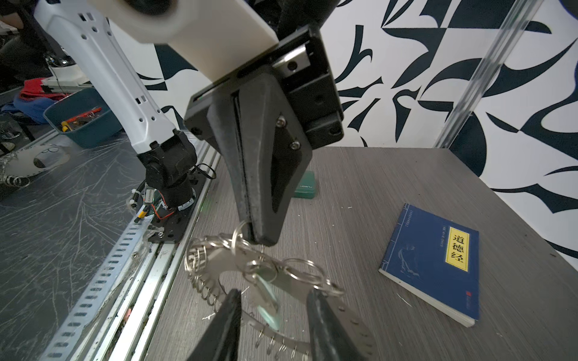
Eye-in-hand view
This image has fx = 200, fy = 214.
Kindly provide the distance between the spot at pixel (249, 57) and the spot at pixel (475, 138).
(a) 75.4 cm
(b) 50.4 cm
a
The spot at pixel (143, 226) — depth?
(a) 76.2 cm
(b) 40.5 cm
b
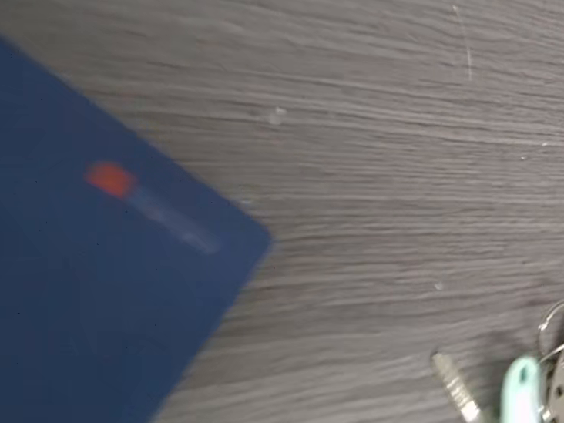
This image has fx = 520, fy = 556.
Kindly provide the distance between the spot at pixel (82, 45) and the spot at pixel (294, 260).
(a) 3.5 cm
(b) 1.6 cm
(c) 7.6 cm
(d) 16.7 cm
c
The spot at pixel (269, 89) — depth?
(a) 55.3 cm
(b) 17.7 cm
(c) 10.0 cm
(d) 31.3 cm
b
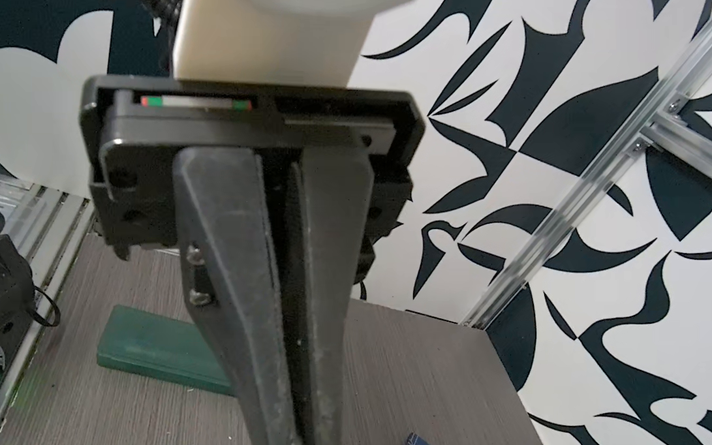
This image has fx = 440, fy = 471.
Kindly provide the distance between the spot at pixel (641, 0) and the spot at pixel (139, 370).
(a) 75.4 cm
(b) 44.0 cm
a
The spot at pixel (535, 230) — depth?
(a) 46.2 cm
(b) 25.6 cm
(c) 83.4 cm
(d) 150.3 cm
c
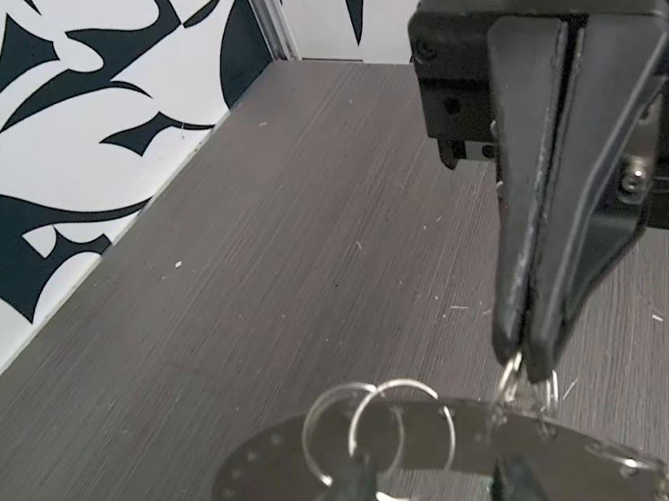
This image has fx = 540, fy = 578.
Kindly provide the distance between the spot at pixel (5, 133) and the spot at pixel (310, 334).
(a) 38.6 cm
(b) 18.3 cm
a
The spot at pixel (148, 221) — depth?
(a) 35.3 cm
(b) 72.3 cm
b
